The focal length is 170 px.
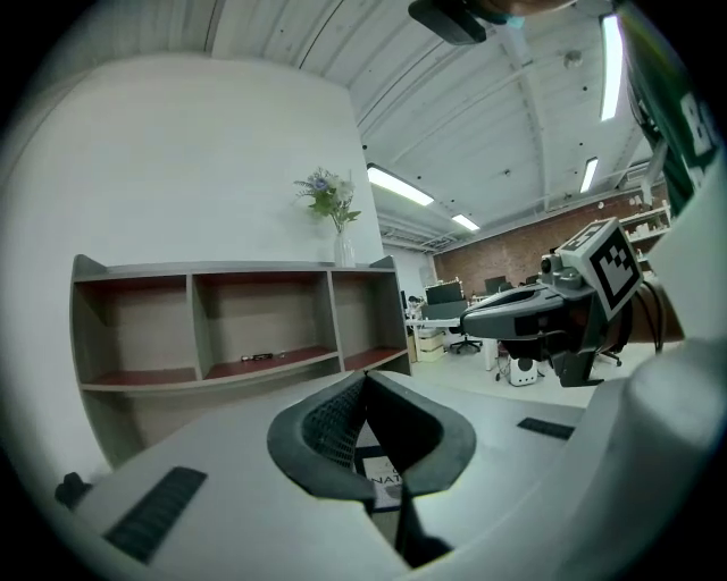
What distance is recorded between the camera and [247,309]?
0.418 metres

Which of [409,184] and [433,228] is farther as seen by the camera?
[433,228]

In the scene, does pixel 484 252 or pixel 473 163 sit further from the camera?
pixel 484 252

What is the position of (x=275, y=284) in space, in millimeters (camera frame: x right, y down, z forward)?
(-263, -13, 475)

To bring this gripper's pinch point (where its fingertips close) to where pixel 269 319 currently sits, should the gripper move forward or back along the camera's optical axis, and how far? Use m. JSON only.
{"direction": "forward", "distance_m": 0.342}

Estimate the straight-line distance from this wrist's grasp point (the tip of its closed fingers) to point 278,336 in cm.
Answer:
44.1

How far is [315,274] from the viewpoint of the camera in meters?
0.451

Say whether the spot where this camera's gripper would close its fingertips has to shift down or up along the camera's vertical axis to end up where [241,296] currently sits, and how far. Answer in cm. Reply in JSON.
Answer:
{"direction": "up", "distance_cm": 3.1}

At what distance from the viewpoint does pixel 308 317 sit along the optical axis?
521mm

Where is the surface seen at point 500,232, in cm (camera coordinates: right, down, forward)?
(402.7, -168.6, 418.7)

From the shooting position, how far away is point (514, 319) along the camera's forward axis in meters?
0.132

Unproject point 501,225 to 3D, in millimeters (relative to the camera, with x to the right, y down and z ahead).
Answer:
(4083, -1899, 4160)

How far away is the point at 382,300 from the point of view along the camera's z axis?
65.8 cm

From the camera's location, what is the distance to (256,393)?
0.385 m

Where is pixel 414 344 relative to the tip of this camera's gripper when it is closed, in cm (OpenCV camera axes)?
(95.7, 103.5, 308.2)

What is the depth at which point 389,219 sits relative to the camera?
346.8 cm

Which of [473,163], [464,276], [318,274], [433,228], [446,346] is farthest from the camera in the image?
[464,276]

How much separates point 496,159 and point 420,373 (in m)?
3.652

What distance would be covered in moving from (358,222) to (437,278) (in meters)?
5.505

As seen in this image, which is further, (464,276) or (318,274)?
(464,276)

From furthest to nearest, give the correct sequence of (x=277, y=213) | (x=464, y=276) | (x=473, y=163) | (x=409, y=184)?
(x=464, y=276) > (x=473, y=163) > (x=409, y=184) > (x=277, y=213)

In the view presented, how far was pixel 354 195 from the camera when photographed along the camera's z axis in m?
0.737

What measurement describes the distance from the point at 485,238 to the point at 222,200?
6.042m

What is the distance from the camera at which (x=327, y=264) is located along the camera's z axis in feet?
1.964

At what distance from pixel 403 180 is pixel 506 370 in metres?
2.846

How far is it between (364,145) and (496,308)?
2.345m

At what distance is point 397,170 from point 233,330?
2763 mm
